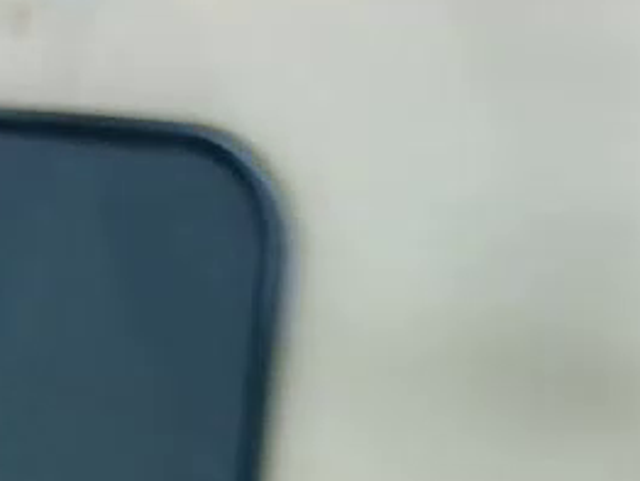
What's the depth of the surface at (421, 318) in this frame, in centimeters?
38.3 cm
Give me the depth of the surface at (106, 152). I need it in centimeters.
40.8 cm
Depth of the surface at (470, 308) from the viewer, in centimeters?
37.7 cm
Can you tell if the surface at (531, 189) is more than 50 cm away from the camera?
no
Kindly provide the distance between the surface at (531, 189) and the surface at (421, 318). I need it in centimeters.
7.4 cm
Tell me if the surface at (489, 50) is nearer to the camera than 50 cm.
yes
